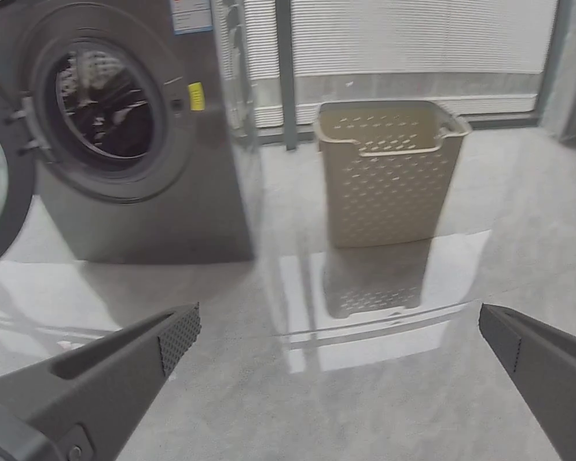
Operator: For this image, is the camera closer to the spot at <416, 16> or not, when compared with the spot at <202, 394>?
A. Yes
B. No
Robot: B. No
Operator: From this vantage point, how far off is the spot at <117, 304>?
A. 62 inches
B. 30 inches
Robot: B. 30 inches
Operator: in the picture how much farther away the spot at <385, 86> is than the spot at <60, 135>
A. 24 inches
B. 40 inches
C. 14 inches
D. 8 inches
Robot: A. 24 inches
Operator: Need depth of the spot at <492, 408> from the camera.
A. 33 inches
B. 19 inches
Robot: B. 19 inches
